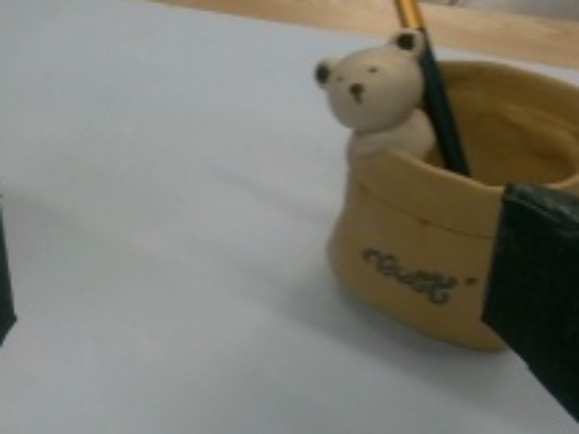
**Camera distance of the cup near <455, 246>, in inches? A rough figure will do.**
8

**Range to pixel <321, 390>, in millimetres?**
217

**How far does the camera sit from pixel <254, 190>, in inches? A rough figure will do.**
12

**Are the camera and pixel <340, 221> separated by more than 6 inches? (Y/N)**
Y

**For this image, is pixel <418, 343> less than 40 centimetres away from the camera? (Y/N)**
Y

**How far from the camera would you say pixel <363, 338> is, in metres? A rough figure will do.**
0.23

